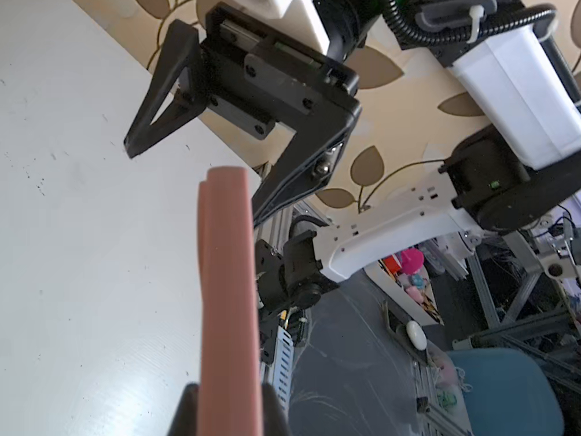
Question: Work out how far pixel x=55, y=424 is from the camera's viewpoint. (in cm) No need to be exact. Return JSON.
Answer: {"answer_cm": 36}

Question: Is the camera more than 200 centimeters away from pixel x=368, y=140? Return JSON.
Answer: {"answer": false}

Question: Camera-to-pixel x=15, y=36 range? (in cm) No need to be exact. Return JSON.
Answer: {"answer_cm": 48}

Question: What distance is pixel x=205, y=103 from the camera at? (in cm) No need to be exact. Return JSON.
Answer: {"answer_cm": 28}

